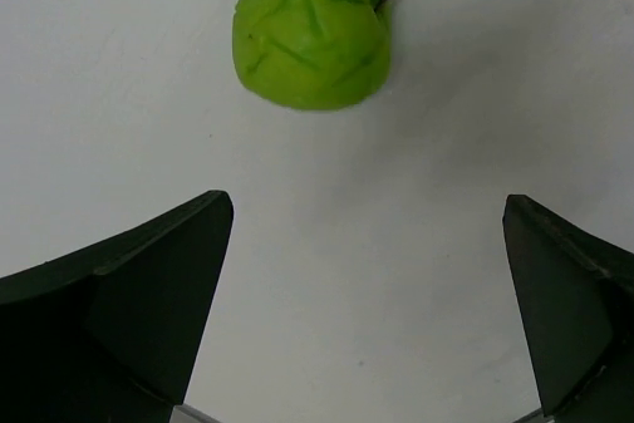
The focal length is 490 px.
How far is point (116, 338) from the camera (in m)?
0.089
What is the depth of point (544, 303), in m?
0.112
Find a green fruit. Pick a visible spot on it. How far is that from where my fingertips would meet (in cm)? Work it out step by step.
Where the fingertips would meet: pixel (364, 204), depth ≈ 14.9 cm
Green fruit: pixel (311, 50), depth ≈ 18.6 cm
Forward = object depth − fingertip depth = 18.6 − 14.9 = 3.7 cm
Right of the fingertips ≈ -2.1 cm
Down from the fingertips ≈ -5.4 cm
Distance = √(forward² + right² + down²) = √(3.7² + (-2.1)² + (-5.4)²) = 6.9 cm
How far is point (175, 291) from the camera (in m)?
0.113
